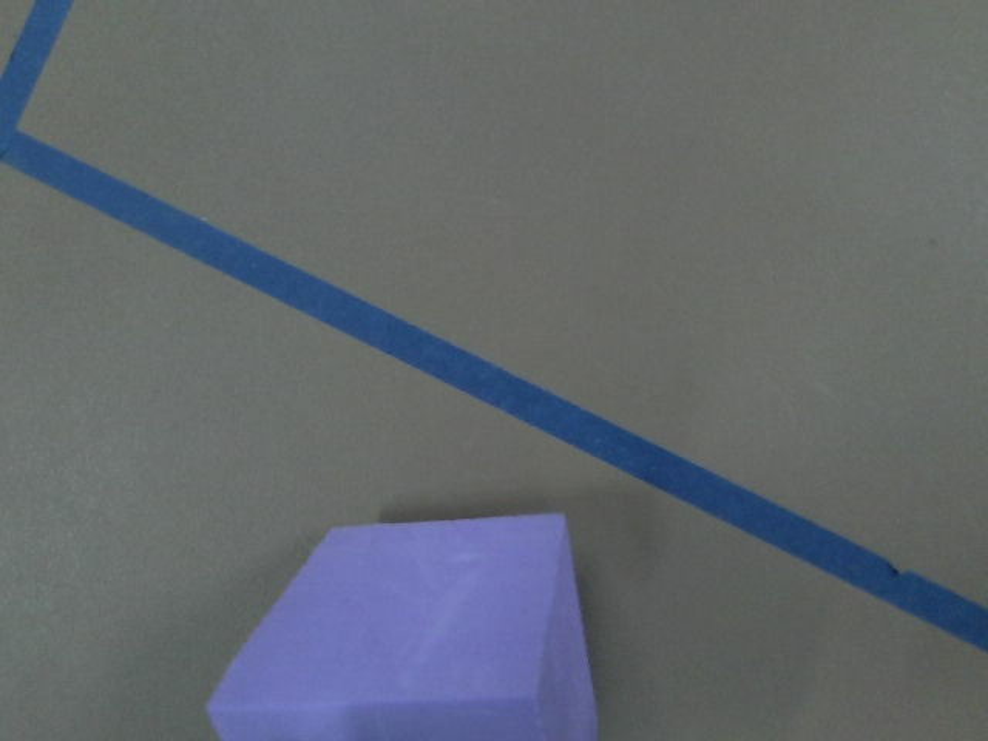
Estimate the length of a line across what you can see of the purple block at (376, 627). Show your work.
Real span ≈ 6.5 cm
Edges: (258, 627), (581, 627)
Apparent span = 581 - 258 = 323 px
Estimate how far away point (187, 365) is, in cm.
19.4
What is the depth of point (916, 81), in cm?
17.9
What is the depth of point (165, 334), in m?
0.194
